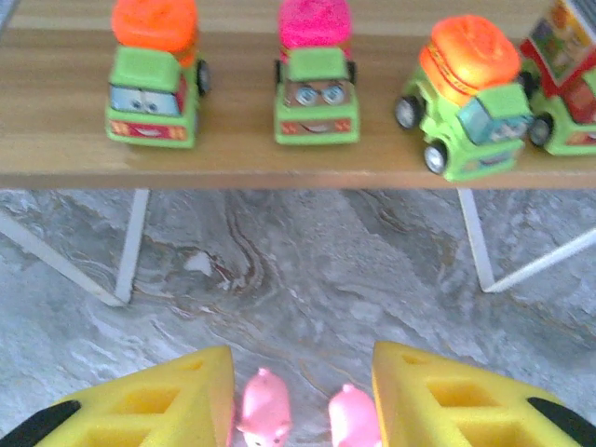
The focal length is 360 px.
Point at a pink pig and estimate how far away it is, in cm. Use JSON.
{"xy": [265, 424], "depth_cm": 21.6}
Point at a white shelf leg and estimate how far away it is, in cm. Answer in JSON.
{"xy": [128, 260], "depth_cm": 28.2}
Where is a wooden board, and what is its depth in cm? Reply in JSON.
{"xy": [54, 62], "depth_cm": 15.4}
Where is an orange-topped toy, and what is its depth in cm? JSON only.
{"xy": [160, 78], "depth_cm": 11.6}
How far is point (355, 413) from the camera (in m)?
0.22
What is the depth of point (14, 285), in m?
0.27
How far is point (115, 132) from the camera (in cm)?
12.6
